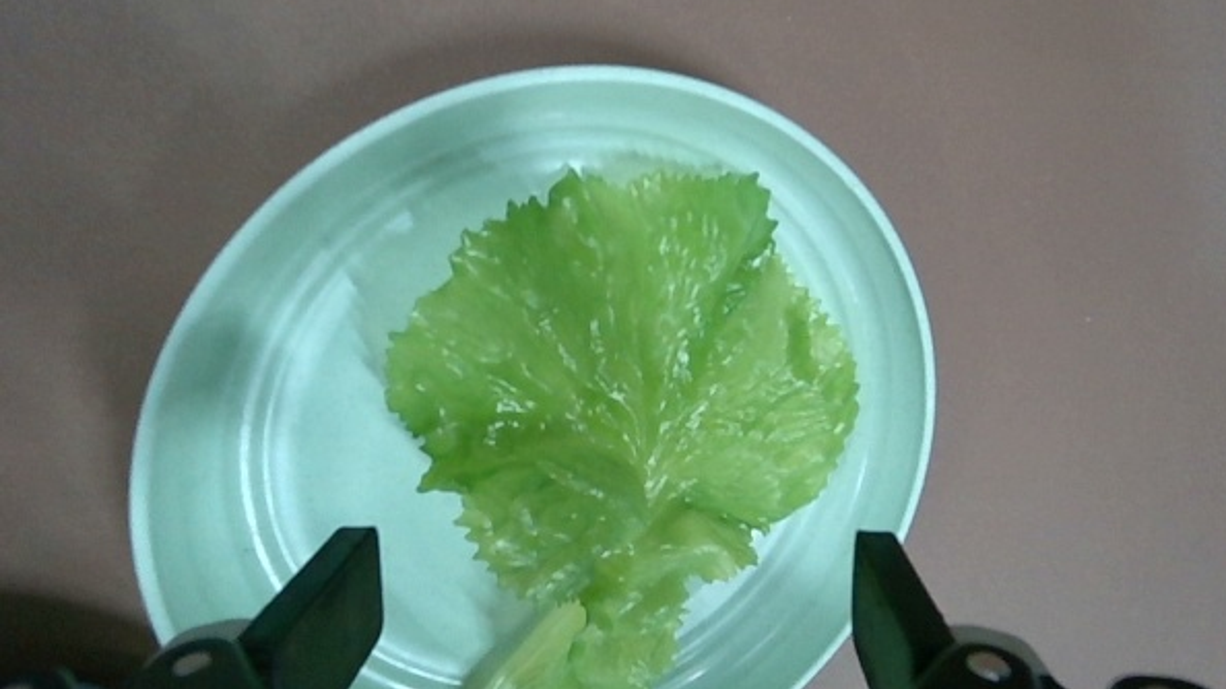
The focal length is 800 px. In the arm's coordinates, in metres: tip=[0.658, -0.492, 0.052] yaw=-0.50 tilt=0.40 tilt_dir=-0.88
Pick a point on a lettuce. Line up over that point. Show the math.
Lettuce: at (618, 432)
Spot straight below the gripper: (563, 480)
Offset right in the image ≈ 0.015 m
Offset up in the image ≈ 0.010 m
Image right, in the arm's axes = (cos(yaw), sin(yaw)) = (cos(-0.50), sin(-0.50)) = (0.878, -0.479)
Image up, in the arm's axes = (-sin(yaw), cos(yaw)) = (0.479, 0.878)
Move = offset right × image right + offset up × image up = 0.015 × (0.878, -0.479) + 0.010 × (0.479, 0.878) = (0.018, 0.002) m
Goal = tip + move = (0.658, -0.492) + (0.018, 0.002) = (0.676, -0.490) m
Distance to move = √(0.018² + 0.002²) = 0.018 m
Lined up to begin with (within 0.02 m)? 0.018 < 0.02, so yes
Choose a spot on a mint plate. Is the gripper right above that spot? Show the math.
Mint plate: at (230, 388)
Spot straight below the gripper: (563, 480)
Offset right in the image ≈ -0.072 m
Offset up in the image ≈ 0.036 m
Image right, in the arm's axes = (cos(yaw), sin(yaw)) = (cos(-0.50), sin(-0.50)) = (0.878, -0.479)
Image up, in the arm's axes = (-sin(yaw), cos(yaw)) = (0.479, 0.878)
Move = offset right × image right + offset up × image up = -0.072 × (0.878, -0.479) + 0.036 × (0.479, 0.878) = (-0.046, 0.066) m
Goal = tip + move = (0.658, -0.492) + (-0.046, 0.066) = (0.612, -0.426) m
Distance to move = √((-0.046)² + 0.066²) = 0.080 m
Lined up (within 0.02 m)? 0.080 ≥ 0.02, so no
